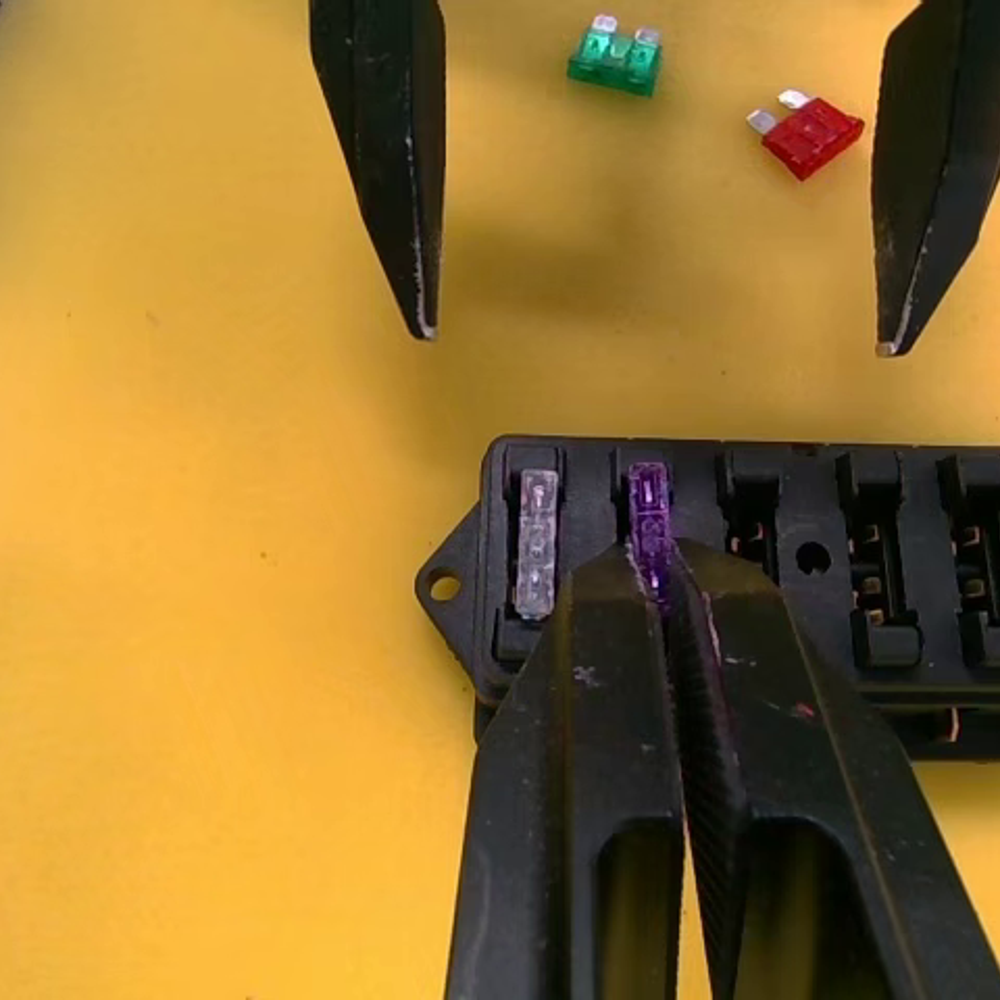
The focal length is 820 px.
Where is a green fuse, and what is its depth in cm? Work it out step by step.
Position in the image: (613, 61)
Endpoints: (580, 44), (658, 63)
Size in the image = √((658 - 580)² + (63 - 44)²) = 80 px
True size ≈ 1.7 cm
Depth = focal length × true size / size in the image = 820 × 1.7 / 80 = 17.4 cm
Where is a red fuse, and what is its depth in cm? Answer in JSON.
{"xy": [817, 130], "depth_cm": 16.5}
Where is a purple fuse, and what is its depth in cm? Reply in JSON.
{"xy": [651, 498], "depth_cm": 10.9}
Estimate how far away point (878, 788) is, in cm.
6.2
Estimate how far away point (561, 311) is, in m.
0.150
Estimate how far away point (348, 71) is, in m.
0.106
